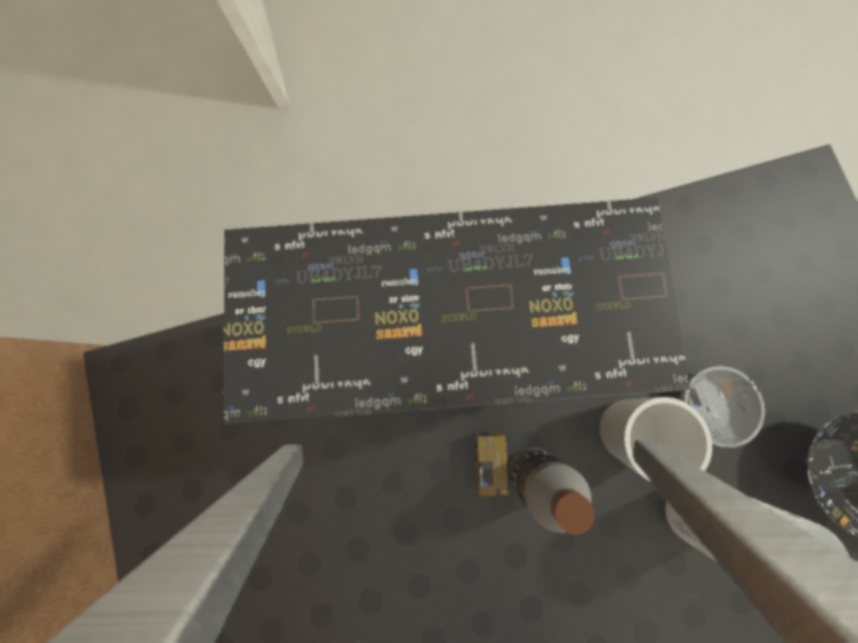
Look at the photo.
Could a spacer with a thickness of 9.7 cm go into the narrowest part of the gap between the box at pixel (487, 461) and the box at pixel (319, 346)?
No.
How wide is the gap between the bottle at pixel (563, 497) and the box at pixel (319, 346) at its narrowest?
6.9 cm.
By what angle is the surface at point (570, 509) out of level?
0 deg.
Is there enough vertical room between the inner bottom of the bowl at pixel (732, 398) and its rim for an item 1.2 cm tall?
Yes.
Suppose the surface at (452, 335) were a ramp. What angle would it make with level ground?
0 deg.
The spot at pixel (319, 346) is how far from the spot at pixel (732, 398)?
44.3 cm.
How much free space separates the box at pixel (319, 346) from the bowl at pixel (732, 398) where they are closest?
12.1 cm.
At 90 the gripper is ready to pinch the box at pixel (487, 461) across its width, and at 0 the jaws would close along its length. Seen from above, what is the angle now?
89 deg.
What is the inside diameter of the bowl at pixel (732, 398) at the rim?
7.6 cm.
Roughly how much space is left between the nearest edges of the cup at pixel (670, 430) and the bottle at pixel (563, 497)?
4.8 cm.
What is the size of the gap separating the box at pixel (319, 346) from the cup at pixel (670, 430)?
5.2 cm.
